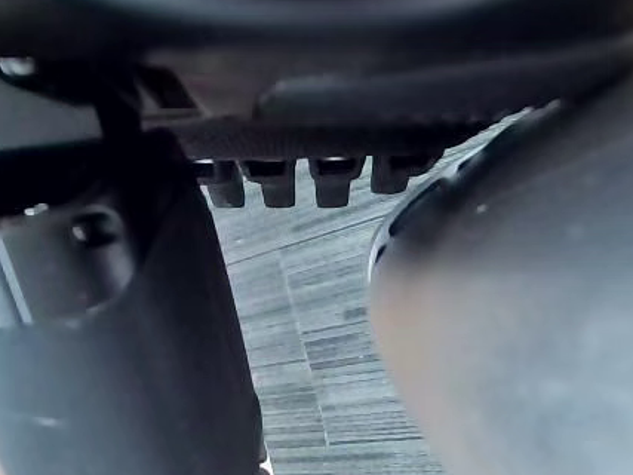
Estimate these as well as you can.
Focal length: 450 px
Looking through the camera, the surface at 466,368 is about 6.9 cm away.
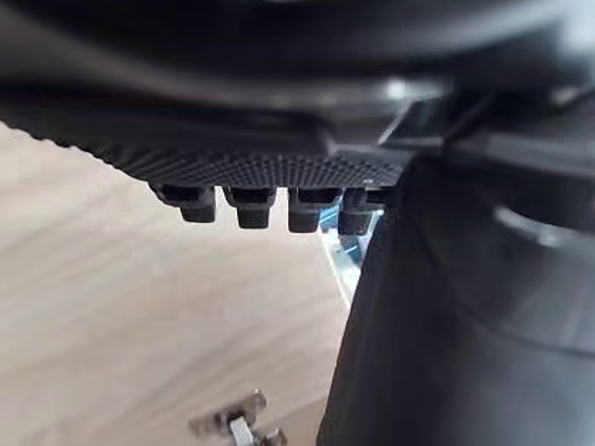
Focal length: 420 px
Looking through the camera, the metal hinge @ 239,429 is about 29.0 cm away.
